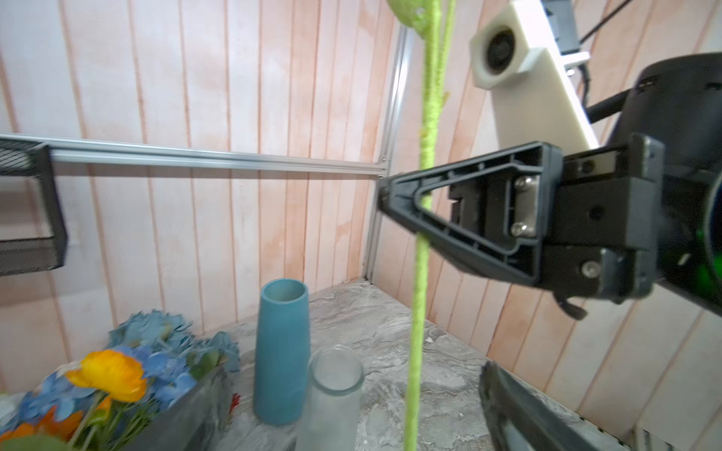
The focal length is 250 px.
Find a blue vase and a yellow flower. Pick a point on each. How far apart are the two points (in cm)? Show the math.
Blue vase: pixel (284, 331), depth ≈ 37.3 cm
Yellow flower: pixel (111, 371), depth ≈ 25.4 cm
Gap across the image ≈ 14.2 cm
Depth gap = 37.3 - 25.4 = 11.9 cm
Straight-line distance = sqrt(gap across the image^2 + depth gap^2) = sqrt(14.2^2 + 11.9^2) = 18.5 cm
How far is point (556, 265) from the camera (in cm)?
11.5
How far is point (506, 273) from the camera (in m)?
0.124
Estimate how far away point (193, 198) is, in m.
0.524
